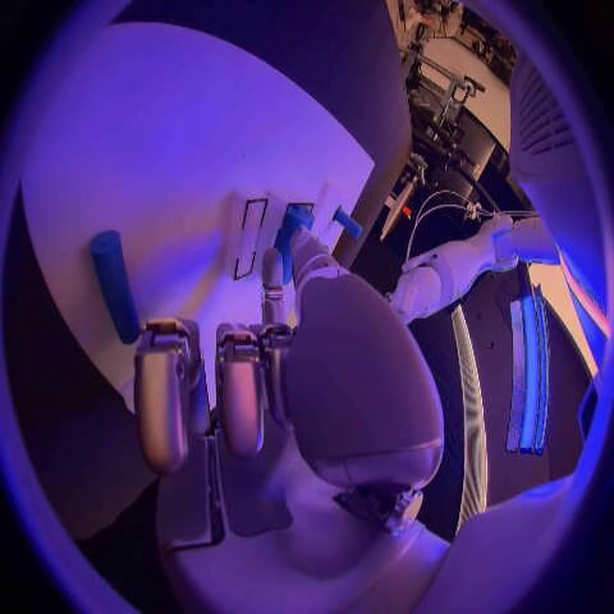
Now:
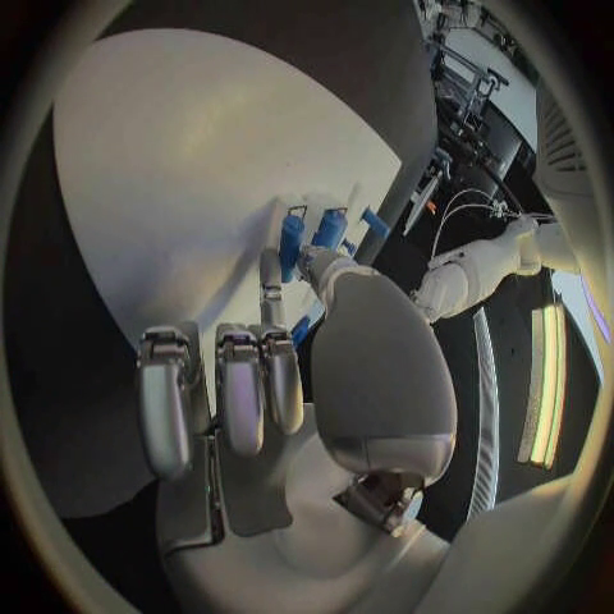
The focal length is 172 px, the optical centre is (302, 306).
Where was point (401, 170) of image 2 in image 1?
[373, 171]
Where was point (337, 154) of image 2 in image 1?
[303, 149]
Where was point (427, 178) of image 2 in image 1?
[403, 183]
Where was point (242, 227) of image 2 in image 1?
[201, 224]
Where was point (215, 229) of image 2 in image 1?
[171, 226]
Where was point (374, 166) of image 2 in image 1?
[344, 165]
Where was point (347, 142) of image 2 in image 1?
[314, 137]
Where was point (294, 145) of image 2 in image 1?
[255, 137]
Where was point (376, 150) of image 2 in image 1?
[346, 148]
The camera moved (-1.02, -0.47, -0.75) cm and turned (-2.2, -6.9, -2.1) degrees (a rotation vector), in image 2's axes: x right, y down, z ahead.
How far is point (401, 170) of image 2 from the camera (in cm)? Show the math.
Same point in image 1: (373, 171)
Lens distortion: too large to triangulate
Depth ≈ 26.0 cm
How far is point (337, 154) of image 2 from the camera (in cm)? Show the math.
Same point in image 1: (303, 149)
Lens distortion: too large to triangulate
Depth ≈ 11.8 cm
